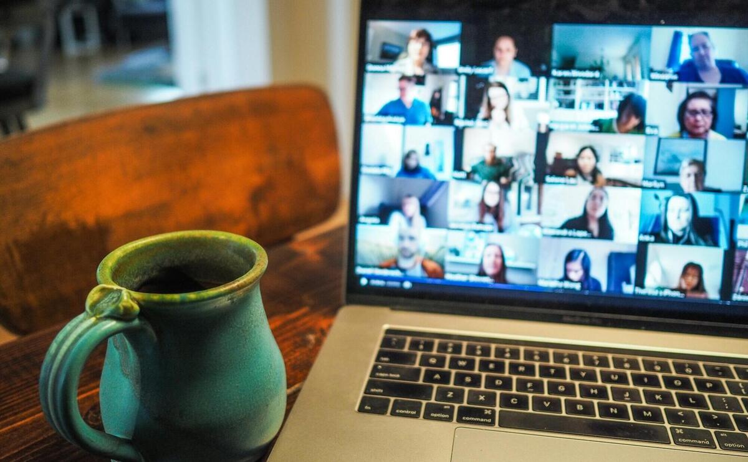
Depth to the keyboard key near (584, 427), please.
Maybe 53.6 centimetres.
Can you tell me which is farther away, the shift key near (399, 389) or the mug rim near (193, 295)?
The shift key is the more distant one.
how far away is point (223, 259) from the camera in this shot
I'd say 52.7 centimetres.
Say the depth of point (571, 396).
56.0 centimetres.
Say which is nearer to the lens: point (173, 320) or point (522, 9).
Point (173, 320) is nearer the lens.
